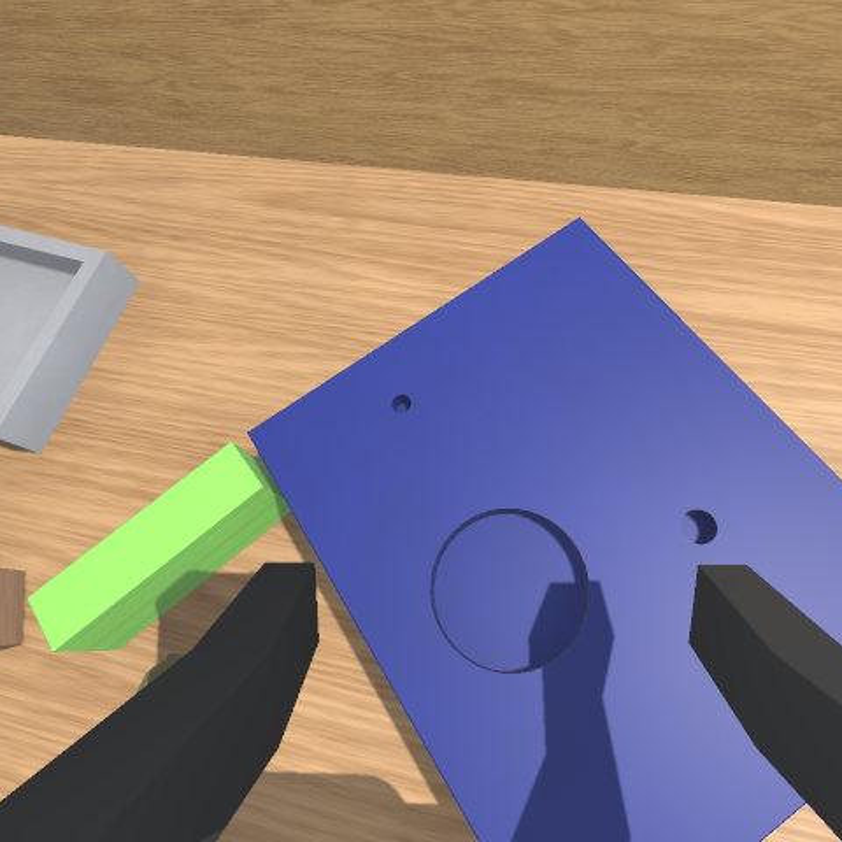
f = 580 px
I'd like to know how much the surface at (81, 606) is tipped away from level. 0°.
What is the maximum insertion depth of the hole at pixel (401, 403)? 7 mm.
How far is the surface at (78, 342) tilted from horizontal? 90°.
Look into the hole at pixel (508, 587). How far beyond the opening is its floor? 8 mm.
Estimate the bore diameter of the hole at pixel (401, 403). 6 mm.
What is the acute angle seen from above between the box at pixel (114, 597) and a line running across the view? 38°.
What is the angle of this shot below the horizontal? 67°.
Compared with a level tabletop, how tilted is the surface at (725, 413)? 0°.
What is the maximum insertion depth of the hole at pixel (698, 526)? 8 mm.
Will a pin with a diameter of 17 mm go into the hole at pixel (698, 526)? No.
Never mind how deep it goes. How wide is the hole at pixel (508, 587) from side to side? 44 mm.
